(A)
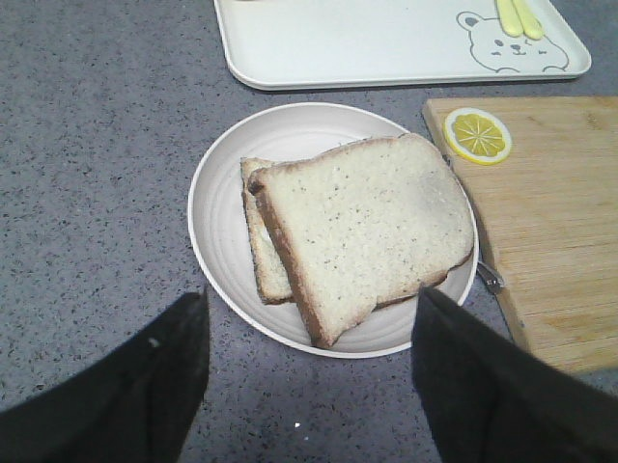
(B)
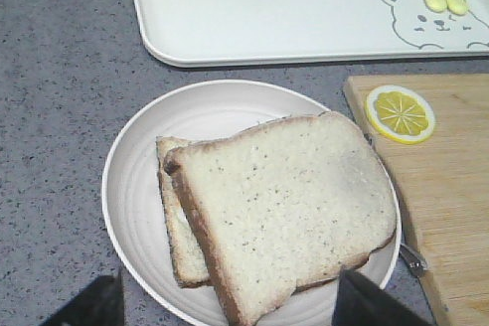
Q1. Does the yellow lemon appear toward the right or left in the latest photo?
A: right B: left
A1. A

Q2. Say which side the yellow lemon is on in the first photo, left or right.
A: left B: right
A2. B

